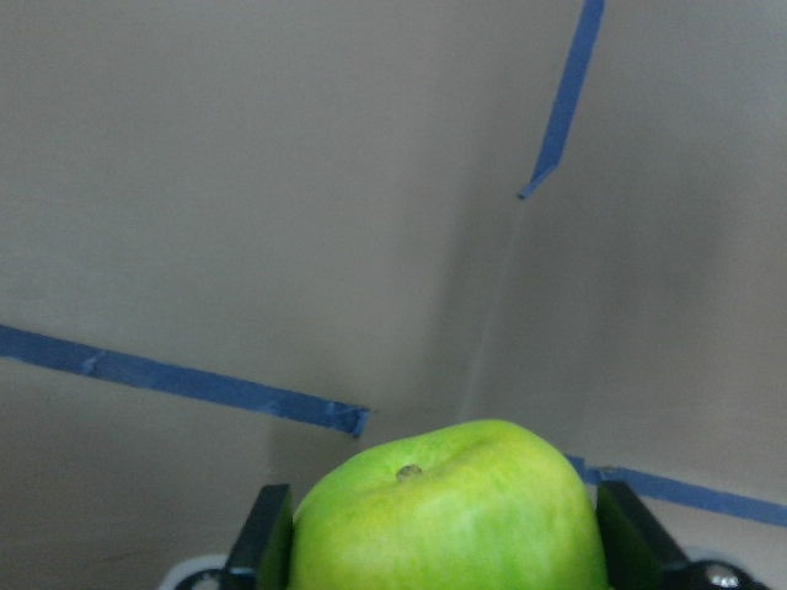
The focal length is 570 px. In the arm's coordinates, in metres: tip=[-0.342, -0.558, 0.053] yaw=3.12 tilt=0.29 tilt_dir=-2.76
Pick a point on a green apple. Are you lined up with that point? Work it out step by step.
Green apple: at (476, 504)
Spot straight below the gripper: (441, 501)
Offset right in the image ≈ -0.004 m
Offset up in the image ≈ 0.012 m
Image right, in the arm's axes = (cos(yaw), sin(yaw)) = (cos(3.12), sin(3.12)) = (-1.000, 0.022)
Image up, in the arm's axes = (-sin(yaw), cos(yaw)) = (-0.022, -1.000)
Move = offset right × image right + offset up × image up = -0.004 × (-1.000, 0.022) + 0.012 × (-0.022, -1.000) = (0.004, -0.012) m
Target = tip + move = (-0.342, -0.558) + (0.004, -0.012) = (-0.338, -0.570) m
Length of the move = √(0.004² + (-0.012)²) = 0.013 m
Lined up (within 0.02 m)? 0.013 < 0.02, so yes
